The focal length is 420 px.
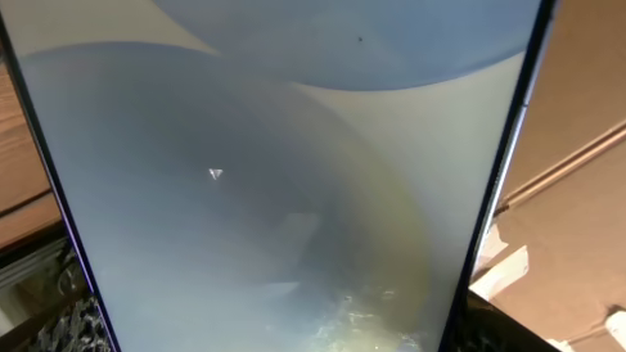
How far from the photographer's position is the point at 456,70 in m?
0.06

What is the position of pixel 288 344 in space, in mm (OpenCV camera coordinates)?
(-6, 38, 94)

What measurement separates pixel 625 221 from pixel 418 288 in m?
0.92

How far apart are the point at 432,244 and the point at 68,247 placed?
0.49m

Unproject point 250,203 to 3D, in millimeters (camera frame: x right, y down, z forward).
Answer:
(-11, 5, 73)

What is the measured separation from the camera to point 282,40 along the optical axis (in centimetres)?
5.9

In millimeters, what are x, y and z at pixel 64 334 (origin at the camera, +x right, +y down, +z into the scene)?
(-43, 28, 71)

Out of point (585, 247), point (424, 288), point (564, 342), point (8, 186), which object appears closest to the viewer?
point (424, 288)

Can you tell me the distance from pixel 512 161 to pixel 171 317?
88.3cm

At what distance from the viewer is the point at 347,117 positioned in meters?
0.07

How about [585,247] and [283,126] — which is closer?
[283,126]

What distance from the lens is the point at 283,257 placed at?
0.263ft

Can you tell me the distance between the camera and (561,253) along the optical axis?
886 millimetres

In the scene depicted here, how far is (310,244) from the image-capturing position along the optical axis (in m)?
0.08

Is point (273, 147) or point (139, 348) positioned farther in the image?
point (139, 348)

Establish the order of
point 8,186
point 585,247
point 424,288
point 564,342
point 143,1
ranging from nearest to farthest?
point 143,1, point 424,288, point 8,186, point 585,247, point 564,342

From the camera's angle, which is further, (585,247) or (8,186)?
(585,247)

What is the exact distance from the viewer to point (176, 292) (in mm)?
85

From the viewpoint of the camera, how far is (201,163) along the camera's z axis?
69 millimetres

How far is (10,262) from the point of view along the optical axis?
0.40 m

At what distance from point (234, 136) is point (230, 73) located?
0.01 meters

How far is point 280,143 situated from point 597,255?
97.9 cm

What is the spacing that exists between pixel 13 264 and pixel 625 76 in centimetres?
92.7
